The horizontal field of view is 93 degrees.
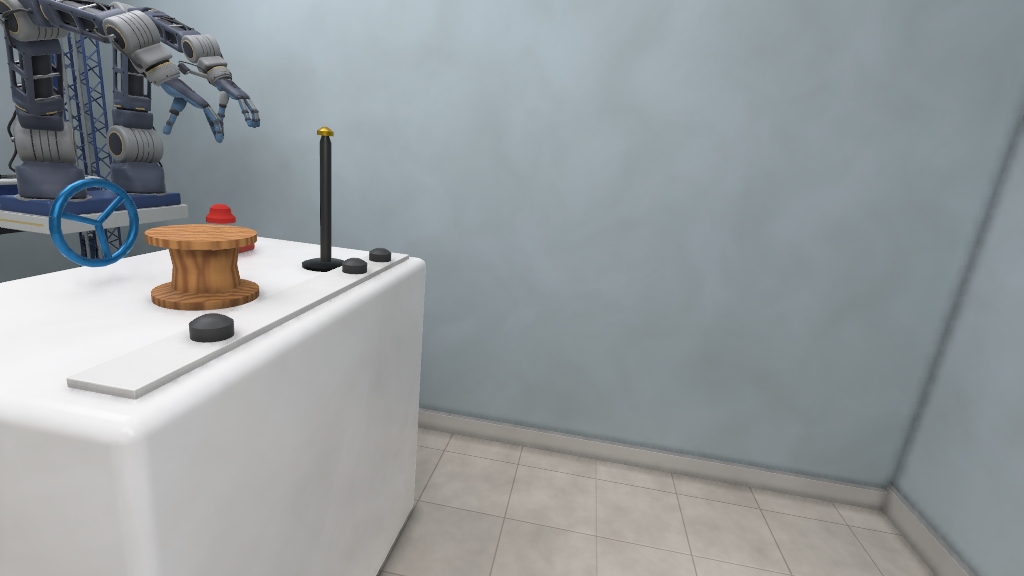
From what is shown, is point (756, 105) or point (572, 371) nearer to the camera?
point (756, 105)

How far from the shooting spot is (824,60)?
1.532 meters

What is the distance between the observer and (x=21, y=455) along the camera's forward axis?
1.734ft

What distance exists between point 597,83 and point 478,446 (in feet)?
4.755

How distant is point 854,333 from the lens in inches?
67.66

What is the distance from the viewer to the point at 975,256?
5.221ft

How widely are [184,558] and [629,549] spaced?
130.4 cm

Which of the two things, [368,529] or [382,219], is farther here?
[382,219]

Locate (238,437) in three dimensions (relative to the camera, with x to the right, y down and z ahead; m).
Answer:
(-0.378, 0.207, 0.672)

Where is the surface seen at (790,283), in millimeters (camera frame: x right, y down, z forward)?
(981, -16, 1712)

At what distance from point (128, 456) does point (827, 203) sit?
1.899 m

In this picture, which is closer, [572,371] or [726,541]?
[726,541]

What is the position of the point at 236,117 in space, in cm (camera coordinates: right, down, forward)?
(-107.4, -66.4, 189.4)

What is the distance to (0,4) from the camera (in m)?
1.054

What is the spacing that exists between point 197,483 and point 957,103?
7.039ft

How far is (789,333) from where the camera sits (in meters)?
1.755

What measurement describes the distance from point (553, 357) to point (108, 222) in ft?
4.968

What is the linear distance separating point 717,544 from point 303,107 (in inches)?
83.65

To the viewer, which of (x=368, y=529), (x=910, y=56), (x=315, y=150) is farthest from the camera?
(x=315, y=150)

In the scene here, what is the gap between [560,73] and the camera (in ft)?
5.466

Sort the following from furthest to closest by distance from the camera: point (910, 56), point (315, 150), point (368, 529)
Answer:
point (315, 150), point (910, 56), point (368, 529)

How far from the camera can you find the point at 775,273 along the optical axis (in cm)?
171.2

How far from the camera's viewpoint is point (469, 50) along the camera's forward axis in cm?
169.5
